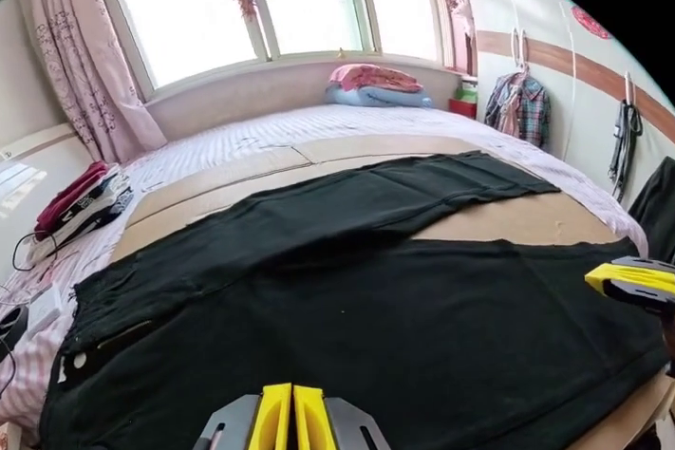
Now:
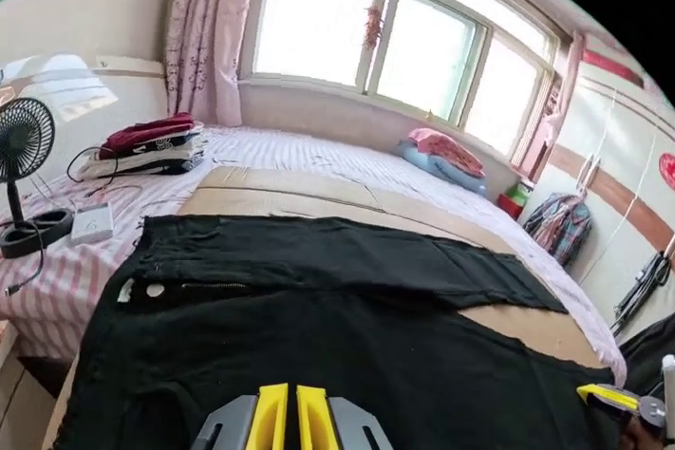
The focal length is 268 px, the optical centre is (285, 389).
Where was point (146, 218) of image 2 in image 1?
[75, 287]
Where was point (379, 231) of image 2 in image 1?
[304, 187]
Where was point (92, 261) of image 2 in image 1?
[47, 346]
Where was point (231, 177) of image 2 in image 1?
[154, 202]
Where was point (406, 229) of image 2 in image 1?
[340, 170]
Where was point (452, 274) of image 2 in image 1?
[398, 197]
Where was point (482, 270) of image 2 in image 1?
[439, 177]
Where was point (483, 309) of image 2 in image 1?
[448, 221]
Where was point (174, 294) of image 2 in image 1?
[96, 357]
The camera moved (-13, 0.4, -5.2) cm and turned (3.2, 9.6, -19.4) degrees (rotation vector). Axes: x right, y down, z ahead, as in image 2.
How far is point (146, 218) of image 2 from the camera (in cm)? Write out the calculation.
Same point in image 1: (75, 287)
Lens distortion: too large to triangulate
Depth by eye ≈ 41.8 cm
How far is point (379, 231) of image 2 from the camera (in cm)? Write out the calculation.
Same point in image 1: (304, 187)
Lens distortion: too large to triangulate
Depth by eye ≈ 54.9 cm
